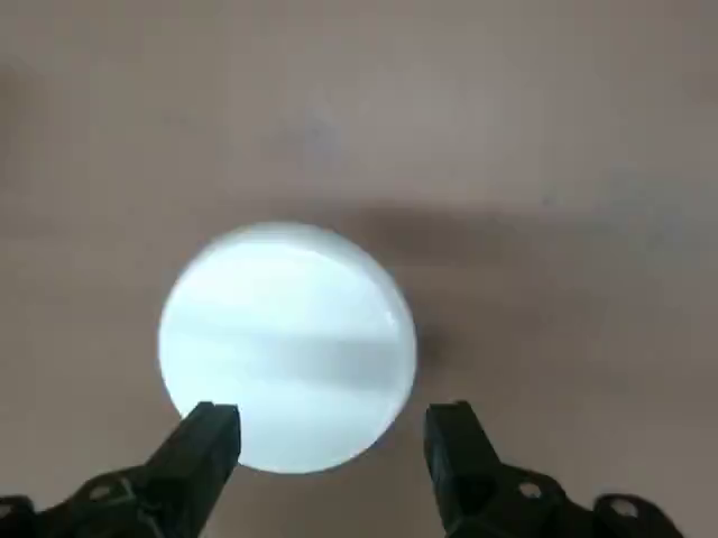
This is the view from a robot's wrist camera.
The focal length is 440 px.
Need depth of the spot at (x=74, y=268) from the camera. Use mm.
=> Approximately 316 mm.
how far away is the spot at (x=549, y=319) from the camera in this shot
Use mm.
=> Approximately 288 mm.
In this photo, does the spot at (x=557, y=201) lie less than 670 mm from the point the shot was taken from? True or false?
=> True.
